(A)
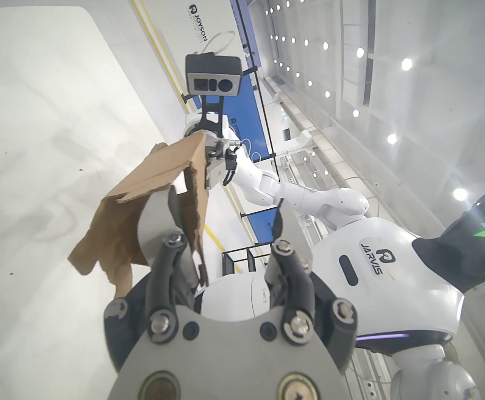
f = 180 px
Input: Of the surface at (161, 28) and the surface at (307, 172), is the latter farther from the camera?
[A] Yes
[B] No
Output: [A] Yes
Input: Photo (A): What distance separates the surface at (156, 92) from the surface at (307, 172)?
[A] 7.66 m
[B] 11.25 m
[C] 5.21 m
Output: [C] 5.21 m
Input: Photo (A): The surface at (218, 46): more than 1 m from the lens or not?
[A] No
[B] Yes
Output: [B] Yes
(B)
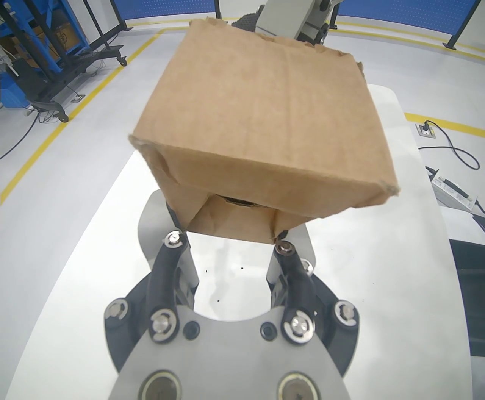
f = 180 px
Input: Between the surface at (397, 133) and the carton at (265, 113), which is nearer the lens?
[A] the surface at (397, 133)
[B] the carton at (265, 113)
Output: [B] the carton at (265, 113)
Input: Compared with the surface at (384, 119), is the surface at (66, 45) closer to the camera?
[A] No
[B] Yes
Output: [A] No
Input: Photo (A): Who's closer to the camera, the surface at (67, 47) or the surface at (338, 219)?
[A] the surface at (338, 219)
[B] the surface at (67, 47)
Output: [B] the surface at (67, 47)
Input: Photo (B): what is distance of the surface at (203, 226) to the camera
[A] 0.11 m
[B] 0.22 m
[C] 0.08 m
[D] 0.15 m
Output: [A] 0.11 m
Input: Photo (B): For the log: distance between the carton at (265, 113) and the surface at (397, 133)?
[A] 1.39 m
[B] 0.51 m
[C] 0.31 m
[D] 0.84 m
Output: [B] 0.51 m
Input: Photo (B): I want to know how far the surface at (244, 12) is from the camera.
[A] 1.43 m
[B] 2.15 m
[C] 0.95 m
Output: [B] 2.15 m
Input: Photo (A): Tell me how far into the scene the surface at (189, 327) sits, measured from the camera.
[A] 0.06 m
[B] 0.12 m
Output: [A] 0.06 m
